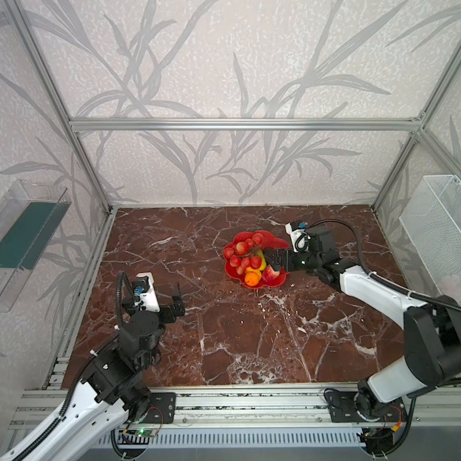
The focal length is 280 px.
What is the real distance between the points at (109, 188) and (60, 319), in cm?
53.9
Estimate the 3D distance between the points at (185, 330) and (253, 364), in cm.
23.2
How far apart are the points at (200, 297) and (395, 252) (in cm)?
80.8
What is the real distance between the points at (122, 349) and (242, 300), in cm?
47.2
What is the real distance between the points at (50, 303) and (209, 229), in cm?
60.4
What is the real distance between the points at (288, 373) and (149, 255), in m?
0.627
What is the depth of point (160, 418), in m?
0.732
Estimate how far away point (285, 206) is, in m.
1.240
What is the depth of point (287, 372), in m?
0.819
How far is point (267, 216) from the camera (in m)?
1.213
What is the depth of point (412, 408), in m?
0.740
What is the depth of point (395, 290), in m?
0.536
